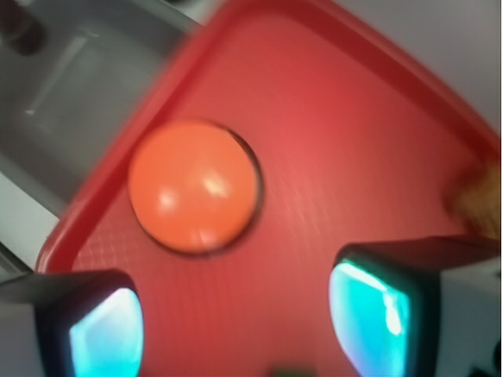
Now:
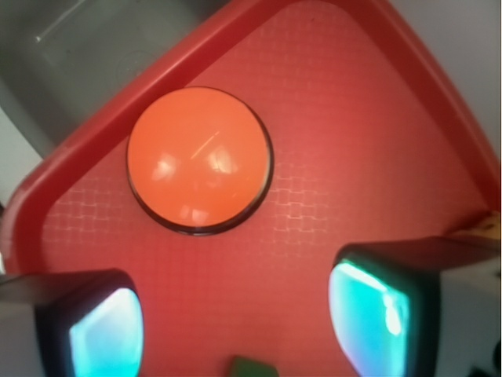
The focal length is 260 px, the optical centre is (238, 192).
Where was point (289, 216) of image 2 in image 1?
[292, 221]
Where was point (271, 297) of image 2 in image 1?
[293, 299]
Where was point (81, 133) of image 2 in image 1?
[87, 189]
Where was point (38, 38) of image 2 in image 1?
[31, 112]
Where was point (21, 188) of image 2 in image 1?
[45, 248]
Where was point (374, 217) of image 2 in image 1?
[372, 202]
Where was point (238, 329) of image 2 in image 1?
[269, 337]
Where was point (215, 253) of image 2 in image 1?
[230, 269]
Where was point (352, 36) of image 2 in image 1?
[308, 42]
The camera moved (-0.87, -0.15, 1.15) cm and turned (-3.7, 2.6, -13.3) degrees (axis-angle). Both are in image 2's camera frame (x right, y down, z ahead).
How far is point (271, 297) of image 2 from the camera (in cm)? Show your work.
Match in image 1: (293, 299)
Lens distortion: small
With the camera's turn undone = (293, 299) rotated by (3.7, -2.6, 13.3) degrees = (256, 287)
Disparity in x = 256 - 271 = -15 px
Pixels from centre = 256 - 238 = 18 px
Depth = (focal length * move right - pixels from centre * move ahead) / disparity = (260 * (-0.87) - 18 * 1.15) / (-15) = (-226.2 - 20.7) / (-15) = -246.9 / (-15) = 16.5 cm
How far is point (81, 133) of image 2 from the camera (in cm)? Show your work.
Match in image 1: (87, 189)
Lens distortion: too large to triangulate
Depth by eye: about 14.2 cm
